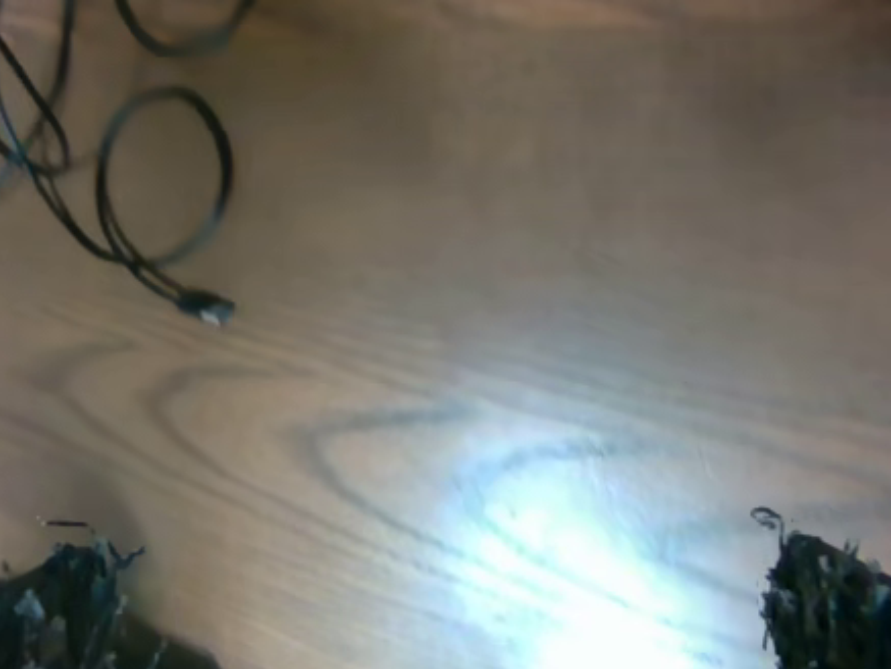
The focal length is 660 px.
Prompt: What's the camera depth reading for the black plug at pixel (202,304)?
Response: 15.3 in

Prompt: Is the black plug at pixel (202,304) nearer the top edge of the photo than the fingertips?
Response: yes

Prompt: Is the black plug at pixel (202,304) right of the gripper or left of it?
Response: left

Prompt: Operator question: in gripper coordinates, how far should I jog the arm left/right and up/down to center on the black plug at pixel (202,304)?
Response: 5.2 in left, then 2.3 in down

